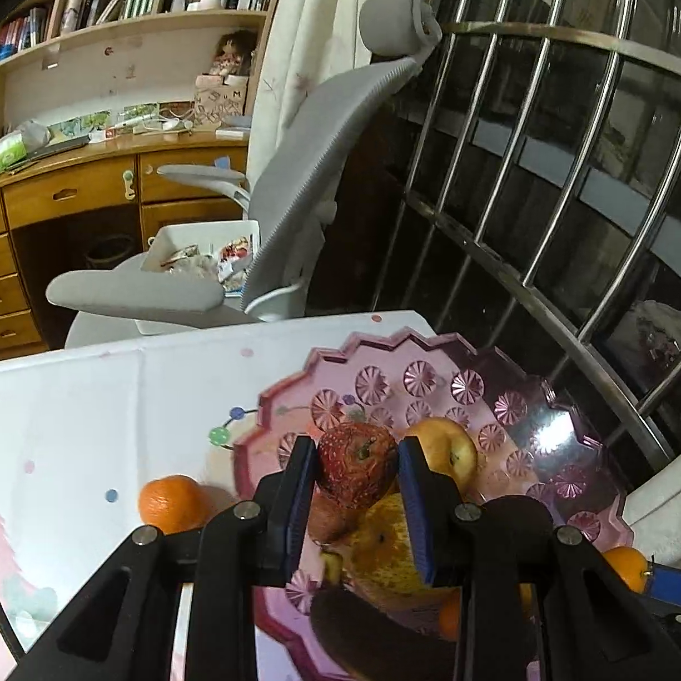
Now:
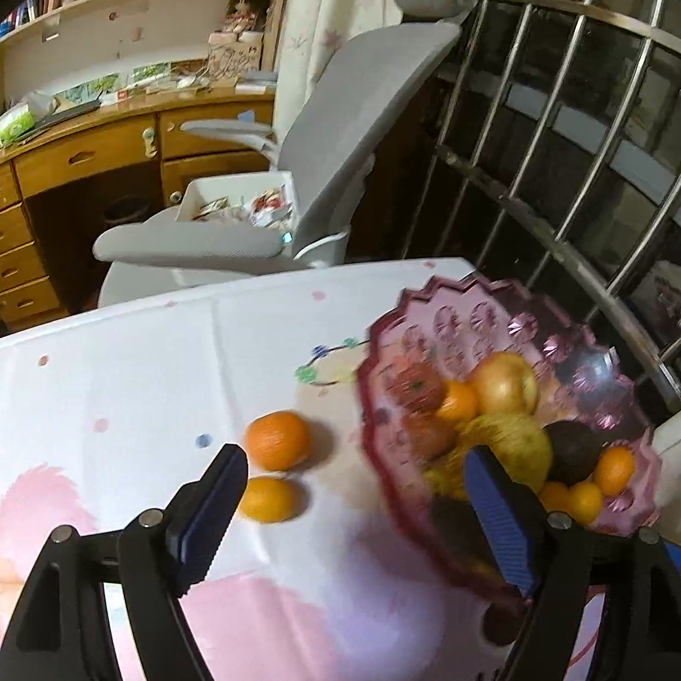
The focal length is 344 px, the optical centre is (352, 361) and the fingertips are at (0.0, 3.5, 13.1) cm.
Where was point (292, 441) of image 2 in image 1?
[179, 507]
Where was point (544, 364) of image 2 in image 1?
[494, 427]
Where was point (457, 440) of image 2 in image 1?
[359, 521]
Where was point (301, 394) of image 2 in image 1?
[211, 456]
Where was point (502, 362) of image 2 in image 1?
[429, 430]
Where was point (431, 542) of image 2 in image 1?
[294, 640]
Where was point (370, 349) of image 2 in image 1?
[261, 418]
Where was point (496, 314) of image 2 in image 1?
[436, 373]
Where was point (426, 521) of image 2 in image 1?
[300, 613]
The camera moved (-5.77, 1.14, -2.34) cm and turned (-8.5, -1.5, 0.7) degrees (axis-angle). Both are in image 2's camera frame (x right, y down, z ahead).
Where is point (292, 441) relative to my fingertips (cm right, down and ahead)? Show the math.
In image 1: (179, 507)
Lens distortion: too large to triangulate
Estimated depth ~ 20.1 cm
Right of the camera ~ -3.6 cm
Down from the camera ~ 4.8 cm
Offset = (right, down, depth) - fingertips = (-3.6, 4.8, 20.1) - (0.0, 3.5, 13.1) = (-3.6, 1.3, 7.0) cm
Would the fingertips close on that exact spot? no
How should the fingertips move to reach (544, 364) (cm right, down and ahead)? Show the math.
In image 1: (494, 427)
Lens distortion: too large to triangulate
Estimated depth ~ 29.5 cm
Right of the camera ~ 18.6 cm
Down from the camera ~ 0.4 cm
Offset = (right, down, depth) - fingertips = (18.6, 0.4, 29.5) - (0.0, 3.5, 13.1) = (18.6, -3.1, 16.4) cm
Would the fingertips close on that exact spot? no
